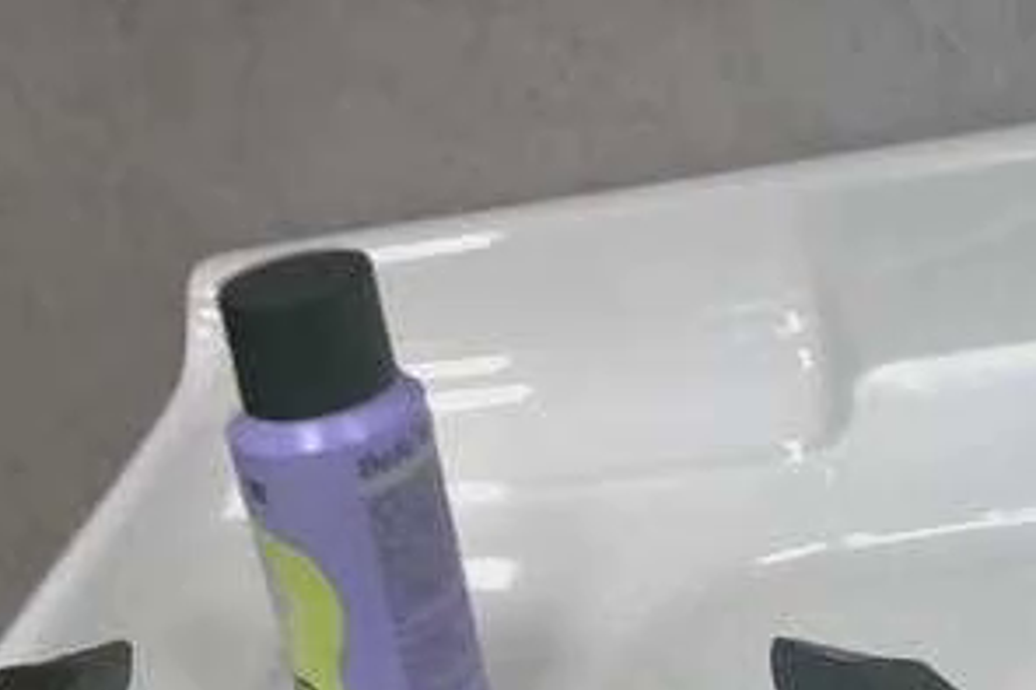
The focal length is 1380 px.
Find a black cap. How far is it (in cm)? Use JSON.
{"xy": [309, 337], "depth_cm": 26.8}
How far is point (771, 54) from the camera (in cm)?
43.9
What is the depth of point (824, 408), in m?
0.409
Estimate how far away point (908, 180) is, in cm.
42.5
